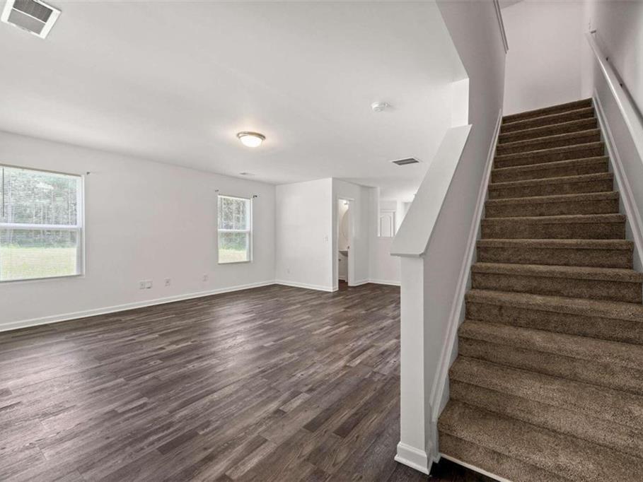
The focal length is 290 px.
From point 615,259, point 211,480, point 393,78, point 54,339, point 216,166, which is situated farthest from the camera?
point 216,166

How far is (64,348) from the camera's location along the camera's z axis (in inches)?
123

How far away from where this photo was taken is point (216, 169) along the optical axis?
5.63 meters

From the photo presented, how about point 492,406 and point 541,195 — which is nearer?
point 492,406

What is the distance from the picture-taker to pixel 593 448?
49.8 inches

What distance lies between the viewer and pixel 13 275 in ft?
12.2

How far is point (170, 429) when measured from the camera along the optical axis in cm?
179

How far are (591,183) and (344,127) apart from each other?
237 cm

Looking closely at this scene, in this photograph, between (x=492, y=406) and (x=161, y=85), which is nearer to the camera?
(x=492, y=406)

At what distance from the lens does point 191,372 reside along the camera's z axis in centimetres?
253

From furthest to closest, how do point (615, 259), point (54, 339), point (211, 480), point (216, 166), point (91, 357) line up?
point (216, 166) > point (54, 339) > point (91, 357) > point (615, 259) > point (211, 480)

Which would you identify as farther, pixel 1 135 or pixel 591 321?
pixel 1 135

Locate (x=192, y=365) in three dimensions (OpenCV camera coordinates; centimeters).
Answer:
(-118, 113, 268)

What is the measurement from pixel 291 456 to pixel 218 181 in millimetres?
5415

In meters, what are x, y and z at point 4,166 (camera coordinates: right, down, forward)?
(-3.93, -0.93, 3.70)

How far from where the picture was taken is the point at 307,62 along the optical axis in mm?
2149

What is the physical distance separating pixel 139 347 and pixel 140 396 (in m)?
1.12

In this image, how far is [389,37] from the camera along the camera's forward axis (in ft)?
6.11

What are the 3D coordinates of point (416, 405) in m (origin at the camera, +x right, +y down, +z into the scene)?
(0.48, 0.82, 1.44)

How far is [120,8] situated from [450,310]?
2626mm

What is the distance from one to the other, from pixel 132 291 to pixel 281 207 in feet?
11.7

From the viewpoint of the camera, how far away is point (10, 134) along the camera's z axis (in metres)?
3.72

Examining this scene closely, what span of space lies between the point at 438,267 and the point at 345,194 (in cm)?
521
